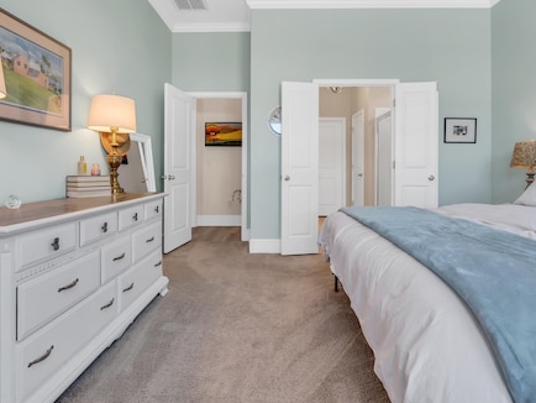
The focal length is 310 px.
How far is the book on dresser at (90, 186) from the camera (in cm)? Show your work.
Edge pixels: (65, 187), (110, 185)
Physical size ≈ 31.0 cm
Apparent size = √((110 − 65)² + (187 − 185)²) = 45 px
Depth = focal length × physical size / apparent size = 310 × 31.0 / 45 = 213.6 cm
